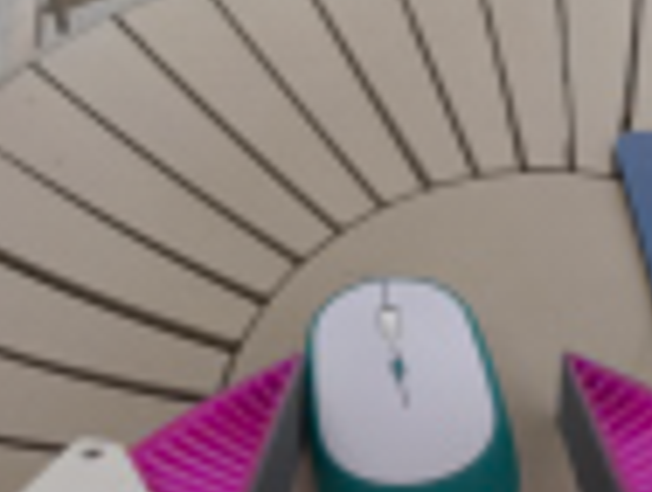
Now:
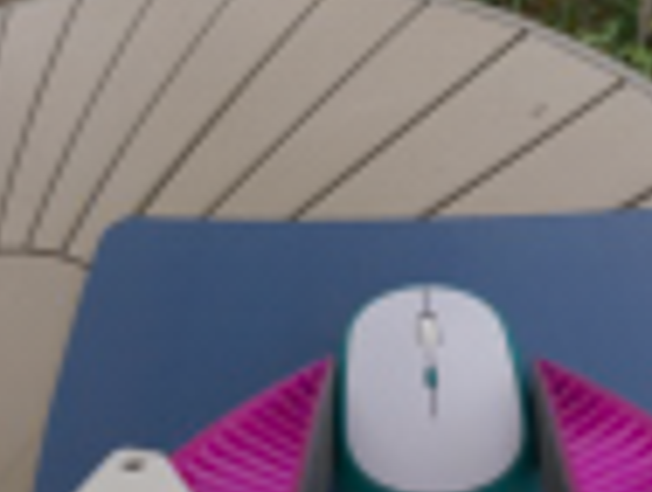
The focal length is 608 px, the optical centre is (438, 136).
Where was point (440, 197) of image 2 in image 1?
out of view
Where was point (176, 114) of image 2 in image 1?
[593, 51]
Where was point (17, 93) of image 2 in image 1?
[383, 29]
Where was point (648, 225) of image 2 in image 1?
out of view
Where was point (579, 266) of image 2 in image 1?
out of view
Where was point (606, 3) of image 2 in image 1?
out of view
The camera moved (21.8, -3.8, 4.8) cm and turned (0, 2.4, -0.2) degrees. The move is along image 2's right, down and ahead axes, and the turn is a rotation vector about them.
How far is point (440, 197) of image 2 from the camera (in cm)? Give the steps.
In image 1: out of view, so can't triangulate
Depth by eye ≈ 27.0 cm
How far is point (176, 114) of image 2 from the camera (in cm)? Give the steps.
In image 1: (593, 51)
Lens distortion: too large to triangulate
Depth by eye ≈ 30.6 cm
